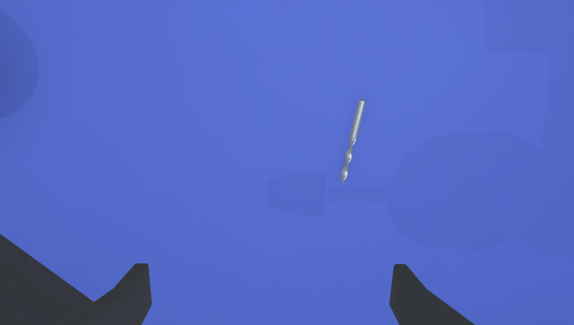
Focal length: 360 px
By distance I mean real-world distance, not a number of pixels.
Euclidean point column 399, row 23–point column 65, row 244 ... 26.7 cm
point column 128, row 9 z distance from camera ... 21.5 cm
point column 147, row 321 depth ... 27.1 cm
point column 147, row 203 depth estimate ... 24.7 cm
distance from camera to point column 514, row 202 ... 26.7 cm
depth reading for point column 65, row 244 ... 25.1 cm
